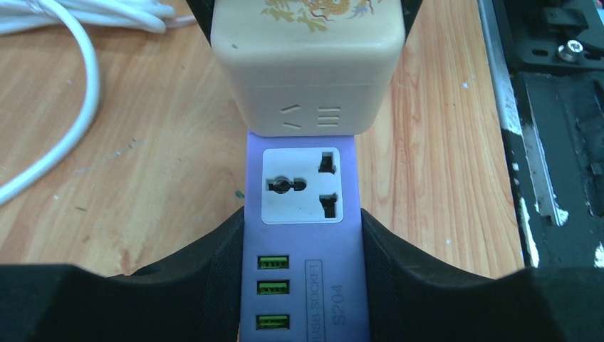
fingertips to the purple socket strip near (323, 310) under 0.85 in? no
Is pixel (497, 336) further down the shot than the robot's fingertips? yes
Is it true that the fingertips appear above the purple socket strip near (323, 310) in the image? yes
